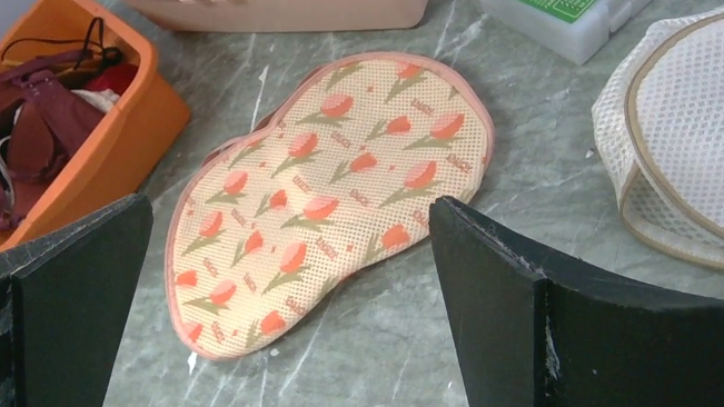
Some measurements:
Prompt: Along the approach direction, how far is the bag at pixel (681, 112) past the fingertips? Give it in m. Tell me briefly.
Response: 0.119 metres in the pointing direction.

Prompt: For alignment with the bag at pixel (681, 112), would you move the gripper left or right? Tell me briefly.
Response: Looks like right.

